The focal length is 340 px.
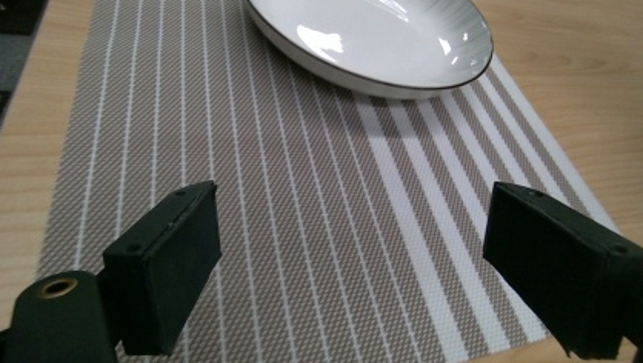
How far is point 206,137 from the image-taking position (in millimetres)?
172

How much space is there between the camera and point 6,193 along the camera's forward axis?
0.447 ft

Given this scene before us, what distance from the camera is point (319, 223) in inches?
6.39

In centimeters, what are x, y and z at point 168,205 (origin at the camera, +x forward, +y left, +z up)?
(7.8, 3.6, -0.6)

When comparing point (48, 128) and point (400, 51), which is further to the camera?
point (400, 51)

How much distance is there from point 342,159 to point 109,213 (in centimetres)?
11.4

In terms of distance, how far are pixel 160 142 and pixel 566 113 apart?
299mm

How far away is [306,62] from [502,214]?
0.134m

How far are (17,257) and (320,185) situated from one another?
12.7 centimetres

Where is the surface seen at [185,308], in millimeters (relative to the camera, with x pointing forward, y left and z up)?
(74, 30, -28)

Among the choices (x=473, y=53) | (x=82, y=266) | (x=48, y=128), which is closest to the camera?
(x=82, y=266)

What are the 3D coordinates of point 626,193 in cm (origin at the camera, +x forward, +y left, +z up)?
(23.3, -21.6, -0.8)

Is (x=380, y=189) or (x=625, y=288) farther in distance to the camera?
(x=380, y=189)

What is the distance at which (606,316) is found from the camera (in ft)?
0.204

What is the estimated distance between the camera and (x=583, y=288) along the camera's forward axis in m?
0.064

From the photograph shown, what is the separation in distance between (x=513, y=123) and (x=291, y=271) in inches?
7.72

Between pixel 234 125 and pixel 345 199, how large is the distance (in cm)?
7.1

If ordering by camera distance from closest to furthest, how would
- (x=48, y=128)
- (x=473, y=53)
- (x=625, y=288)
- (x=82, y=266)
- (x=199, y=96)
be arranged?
(x=625, y=288)
(x=82, y=266)
(x=48, y=128)
(x=199, y=96)
(x=473, y=53)

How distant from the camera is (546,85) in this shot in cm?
28.2

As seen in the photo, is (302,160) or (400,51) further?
(400,51)

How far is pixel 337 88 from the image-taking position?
21.4cm

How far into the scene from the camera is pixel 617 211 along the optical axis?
8.66 inches

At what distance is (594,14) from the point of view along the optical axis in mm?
396
